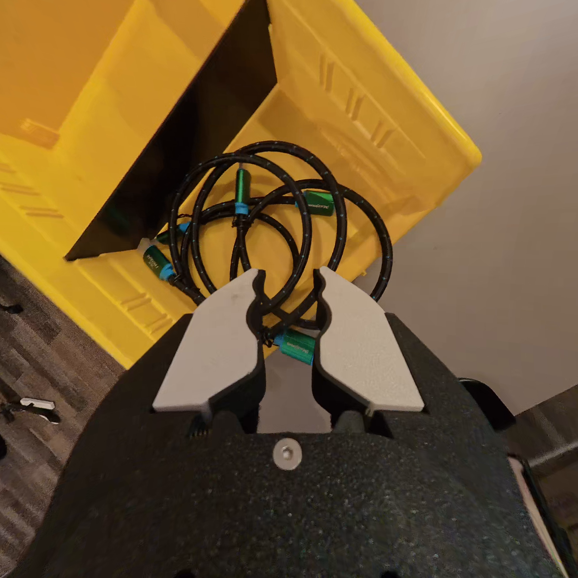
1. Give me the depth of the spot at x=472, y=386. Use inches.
8.8 inches
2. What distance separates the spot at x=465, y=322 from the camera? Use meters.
0.217 meters
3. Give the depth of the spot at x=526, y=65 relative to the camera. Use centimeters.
17.5 centimeters
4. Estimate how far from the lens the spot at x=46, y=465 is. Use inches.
78.4 inches
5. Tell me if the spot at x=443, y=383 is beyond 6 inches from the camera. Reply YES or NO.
NO
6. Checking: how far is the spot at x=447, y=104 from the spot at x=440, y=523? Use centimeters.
25.1 centimeters
